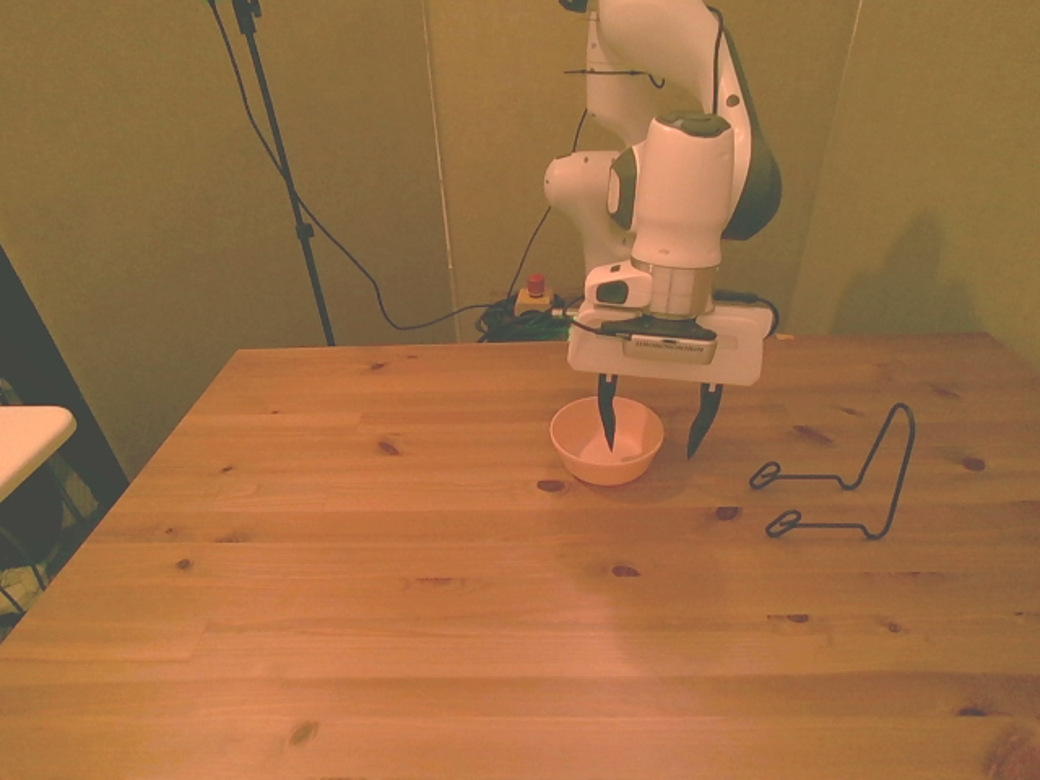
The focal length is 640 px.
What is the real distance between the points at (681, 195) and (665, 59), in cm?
25.5
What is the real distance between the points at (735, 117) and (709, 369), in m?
0.27
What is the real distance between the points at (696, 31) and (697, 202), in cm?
25.7
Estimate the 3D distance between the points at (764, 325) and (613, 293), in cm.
15.7
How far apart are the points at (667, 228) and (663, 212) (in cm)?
1.5
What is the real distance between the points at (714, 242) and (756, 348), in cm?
11.7
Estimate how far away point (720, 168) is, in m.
0.57
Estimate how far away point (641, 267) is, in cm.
61.6
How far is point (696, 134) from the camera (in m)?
0.56
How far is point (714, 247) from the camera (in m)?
0.60
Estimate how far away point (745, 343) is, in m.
0.64
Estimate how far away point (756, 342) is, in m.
0.64
